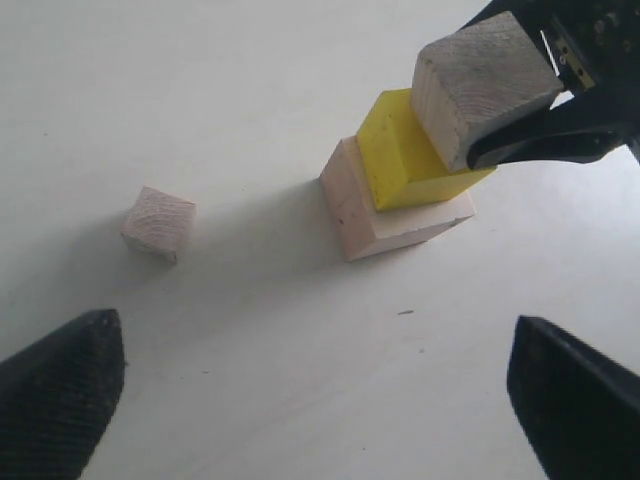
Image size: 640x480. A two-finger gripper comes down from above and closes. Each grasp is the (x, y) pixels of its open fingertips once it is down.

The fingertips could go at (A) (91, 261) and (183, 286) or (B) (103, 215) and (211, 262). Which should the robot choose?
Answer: B

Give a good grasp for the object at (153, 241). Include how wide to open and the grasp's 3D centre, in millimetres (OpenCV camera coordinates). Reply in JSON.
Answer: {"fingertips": [[122, 216], [201, 244]], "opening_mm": 62, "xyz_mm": [-117, 10, 372]}

